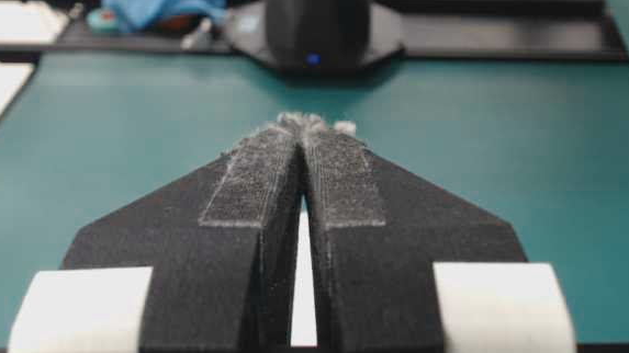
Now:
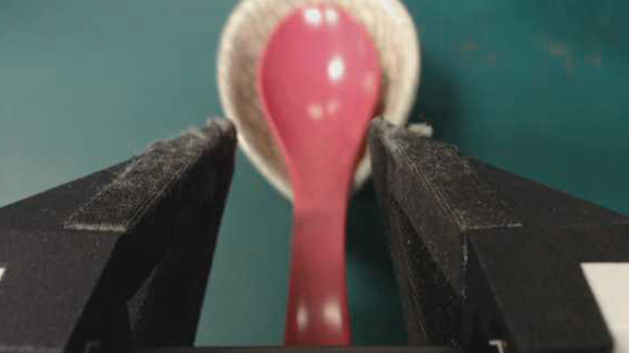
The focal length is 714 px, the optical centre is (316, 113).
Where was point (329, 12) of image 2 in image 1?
out of view
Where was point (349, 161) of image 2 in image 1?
out of view
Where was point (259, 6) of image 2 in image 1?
out of view
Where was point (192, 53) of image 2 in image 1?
out of view
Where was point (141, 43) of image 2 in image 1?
out of view
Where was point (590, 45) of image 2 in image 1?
out of view
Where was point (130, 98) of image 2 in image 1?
out of view
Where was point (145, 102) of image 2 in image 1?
out of view
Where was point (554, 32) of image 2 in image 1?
out of view
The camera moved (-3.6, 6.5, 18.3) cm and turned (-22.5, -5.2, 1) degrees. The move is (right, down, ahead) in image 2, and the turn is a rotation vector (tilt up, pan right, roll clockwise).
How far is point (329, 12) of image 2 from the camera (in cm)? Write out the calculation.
In image 1: out of view, so can't triangulate
Estimated depth: about 22.9 cm
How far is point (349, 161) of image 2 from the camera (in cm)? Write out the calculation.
In image 1: out of view, so can't triangulate
Estimated depth: about 19.3 cm
